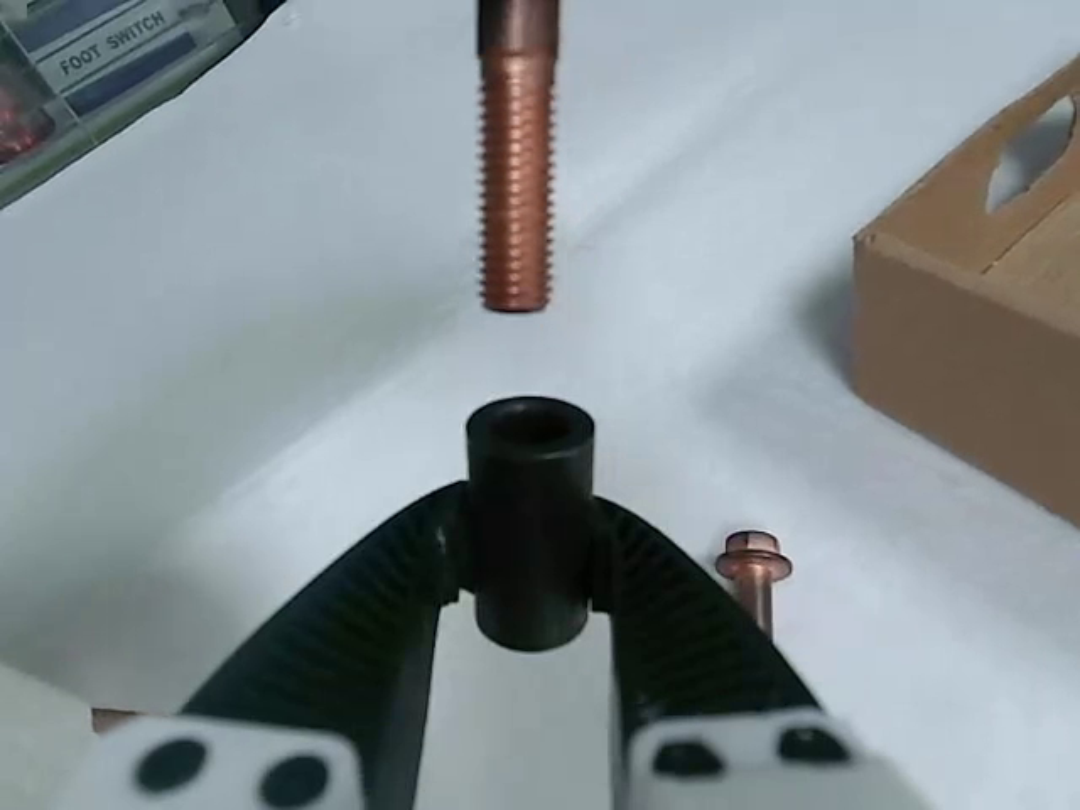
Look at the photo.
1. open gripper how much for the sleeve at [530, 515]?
24 millimeters.
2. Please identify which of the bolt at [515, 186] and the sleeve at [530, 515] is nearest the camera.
The bolt.
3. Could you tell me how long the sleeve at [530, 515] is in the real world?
44 millimeters.
